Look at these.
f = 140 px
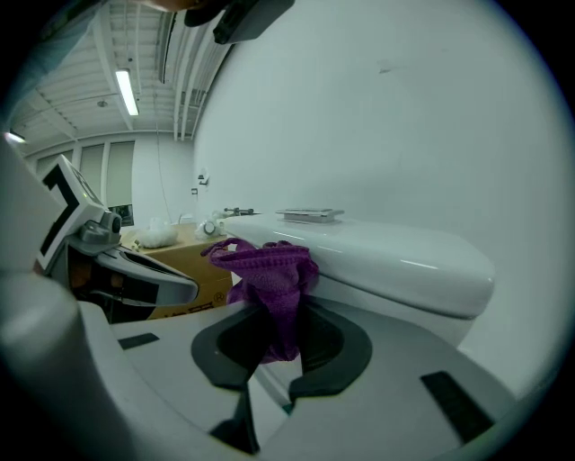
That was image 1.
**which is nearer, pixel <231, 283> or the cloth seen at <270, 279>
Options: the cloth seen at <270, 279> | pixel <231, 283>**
the cloth seen at <270, 279>

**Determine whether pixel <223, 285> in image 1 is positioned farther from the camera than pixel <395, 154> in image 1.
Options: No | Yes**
Yes

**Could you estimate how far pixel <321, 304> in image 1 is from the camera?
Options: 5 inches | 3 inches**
3 inches

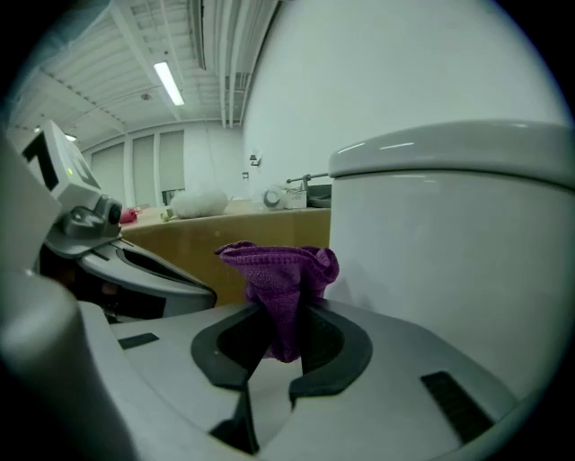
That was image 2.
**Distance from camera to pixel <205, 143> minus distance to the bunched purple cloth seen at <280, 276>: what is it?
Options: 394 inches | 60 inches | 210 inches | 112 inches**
112 inches

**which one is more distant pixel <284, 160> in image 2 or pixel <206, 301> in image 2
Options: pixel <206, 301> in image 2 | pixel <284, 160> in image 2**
pixel <284, 160> in image 2

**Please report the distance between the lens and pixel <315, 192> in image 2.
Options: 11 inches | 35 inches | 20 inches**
20 inches

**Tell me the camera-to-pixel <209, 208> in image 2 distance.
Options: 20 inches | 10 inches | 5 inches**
10 inches

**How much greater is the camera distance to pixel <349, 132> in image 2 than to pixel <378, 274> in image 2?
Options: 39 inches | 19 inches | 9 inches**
9 inches

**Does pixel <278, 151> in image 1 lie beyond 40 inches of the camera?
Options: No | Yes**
No

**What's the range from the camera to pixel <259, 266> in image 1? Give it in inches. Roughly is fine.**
3 inches

